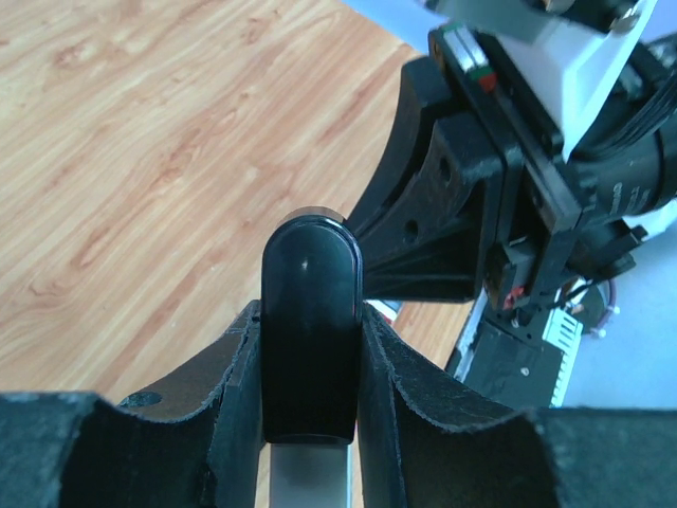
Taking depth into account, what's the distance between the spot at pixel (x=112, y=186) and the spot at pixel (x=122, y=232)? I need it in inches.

2.2 inches

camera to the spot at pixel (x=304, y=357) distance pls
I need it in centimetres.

About 12.2 centimetres from the camera.

